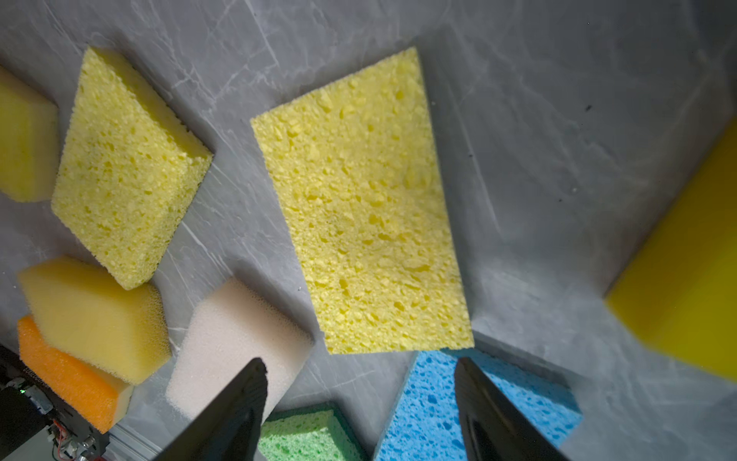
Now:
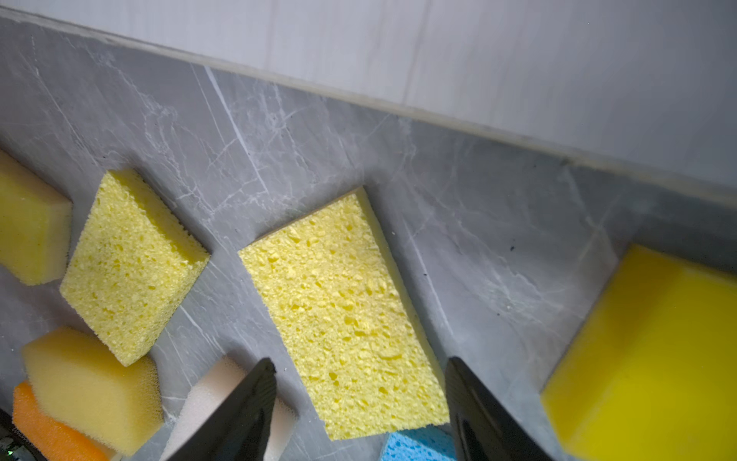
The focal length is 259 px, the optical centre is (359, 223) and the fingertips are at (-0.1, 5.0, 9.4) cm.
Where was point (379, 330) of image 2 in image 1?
[409, 235]
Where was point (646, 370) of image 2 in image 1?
out of view
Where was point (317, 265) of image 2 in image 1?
[348, 145]
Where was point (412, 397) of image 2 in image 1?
[431, 316]
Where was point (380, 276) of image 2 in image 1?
[425, 165]
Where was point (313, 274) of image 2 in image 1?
[341, 156]
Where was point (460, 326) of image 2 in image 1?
[510, 220]
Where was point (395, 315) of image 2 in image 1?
[433, 217]
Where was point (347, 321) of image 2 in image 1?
[372, 220]
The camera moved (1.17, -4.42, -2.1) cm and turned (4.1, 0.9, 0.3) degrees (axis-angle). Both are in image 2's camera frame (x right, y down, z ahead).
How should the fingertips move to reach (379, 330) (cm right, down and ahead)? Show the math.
Same point in image 1: (409, 235)
Lens distortion: small, but non-square pixels can throw off triangulation
Estimated depth: about 13.5 cm
Right of the camera: about 1.0 cm
Down from the camera: about 5.2 cm
Offset = (right, down, depth) - fingertips = (1.0, 5.2, 13.5) - (-0.1, 5.0, 9.4) = (1.1, 0.2, 4.1) cm
Would the fingertips close on that exact spot? no
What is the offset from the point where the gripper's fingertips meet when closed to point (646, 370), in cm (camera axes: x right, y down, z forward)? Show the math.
Same point in image 1: out of view, so can't triangulate
Estimated depth: about 9.4 cm
Right of the camera: about 10.4 cm
Down from the camera: about 5.0 cm
Offset = (right, down, depth) - fingertips = (10.4, 5.0, 9.4) - (-0.1, 5.0, 9.4) = (10.5, 0.0, 0.0) cm
Would the fingertips close on that exact spot? no
